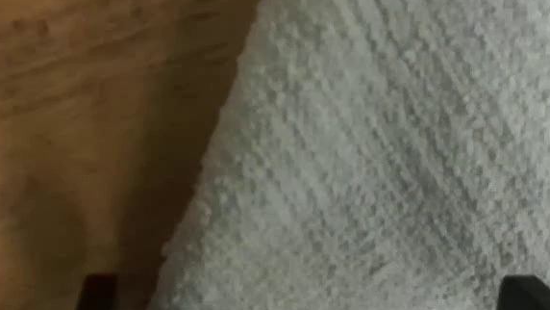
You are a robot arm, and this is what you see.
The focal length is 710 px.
Seen from the camera, of the spot at pixel (349, 124) and the spot at pixel (467, 297) the further one is the spot at pixel (467, 297).
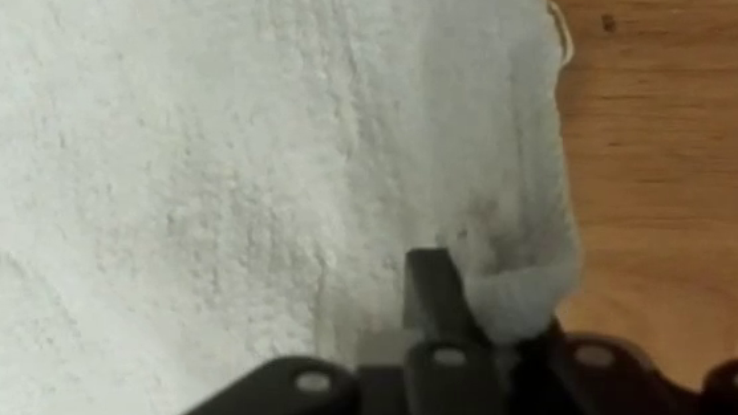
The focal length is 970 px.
Seen from the camera, of the spot at pixel (563, 338) and the spot at pixel (674, 228) the further one is the spot at pixel (674, 228).
